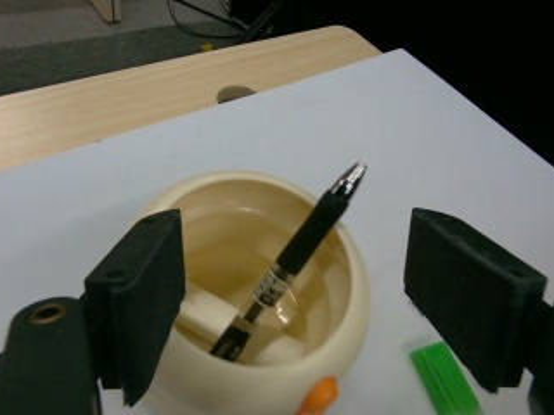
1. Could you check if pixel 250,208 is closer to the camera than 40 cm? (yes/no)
Yes
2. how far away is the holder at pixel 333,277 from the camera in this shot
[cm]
15.7 cm
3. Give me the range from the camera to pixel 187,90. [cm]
37.2 cm
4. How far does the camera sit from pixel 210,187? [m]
0.160 m
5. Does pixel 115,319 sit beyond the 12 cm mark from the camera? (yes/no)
No
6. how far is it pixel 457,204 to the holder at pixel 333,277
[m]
0.231 m
